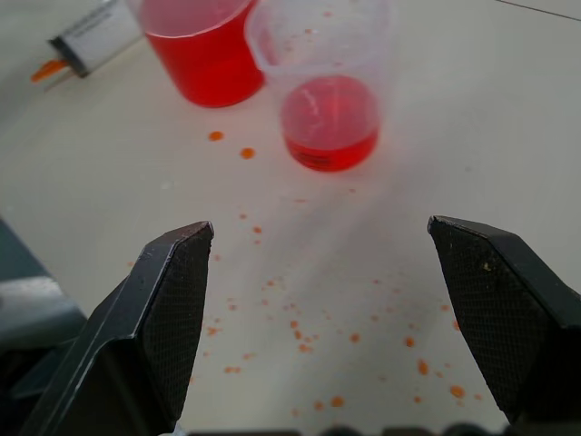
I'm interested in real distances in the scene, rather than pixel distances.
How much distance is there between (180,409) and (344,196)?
7.07 inches

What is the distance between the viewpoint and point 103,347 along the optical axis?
56 millimetres

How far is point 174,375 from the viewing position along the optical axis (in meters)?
0.068

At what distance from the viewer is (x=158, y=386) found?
63mm

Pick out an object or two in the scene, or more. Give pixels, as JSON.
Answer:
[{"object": "smaller cup", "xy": [327, 86]}]

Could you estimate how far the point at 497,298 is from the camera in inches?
2.84

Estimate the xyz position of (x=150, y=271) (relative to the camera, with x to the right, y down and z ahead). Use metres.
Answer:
(-0.026, 0.010, 0.069)

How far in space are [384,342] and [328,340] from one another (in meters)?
0.029

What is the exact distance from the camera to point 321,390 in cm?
17.8

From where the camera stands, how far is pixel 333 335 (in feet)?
0.626

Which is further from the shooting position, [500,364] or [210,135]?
[210,135]

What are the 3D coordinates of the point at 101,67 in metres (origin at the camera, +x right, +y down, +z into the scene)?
(-0.174, -0.143, 0.337)

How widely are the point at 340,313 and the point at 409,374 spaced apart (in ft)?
0.147

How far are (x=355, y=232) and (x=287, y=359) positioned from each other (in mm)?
83

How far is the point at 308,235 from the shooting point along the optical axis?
0.732ft

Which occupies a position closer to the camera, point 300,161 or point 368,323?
point 368,323

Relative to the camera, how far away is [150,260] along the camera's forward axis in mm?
72

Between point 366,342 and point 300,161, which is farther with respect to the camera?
point 300,161
